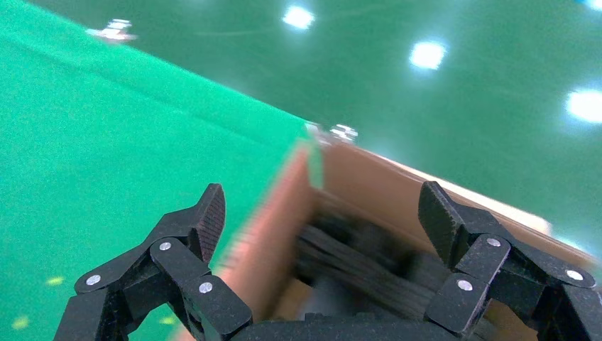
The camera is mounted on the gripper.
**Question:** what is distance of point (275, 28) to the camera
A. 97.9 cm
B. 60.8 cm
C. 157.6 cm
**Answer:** B

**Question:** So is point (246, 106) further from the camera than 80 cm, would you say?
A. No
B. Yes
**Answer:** A

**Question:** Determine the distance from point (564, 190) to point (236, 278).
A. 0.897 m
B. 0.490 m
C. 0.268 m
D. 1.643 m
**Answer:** B

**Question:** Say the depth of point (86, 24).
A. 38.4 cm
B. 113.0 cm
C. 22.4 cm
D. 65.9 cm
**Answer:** D

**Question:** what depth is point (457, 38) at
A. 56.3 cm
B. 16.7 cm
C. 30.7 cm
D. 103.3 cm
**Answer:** A

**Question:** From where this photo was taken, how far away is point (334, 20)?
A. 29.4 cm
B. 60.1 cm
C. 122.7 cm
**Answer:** B

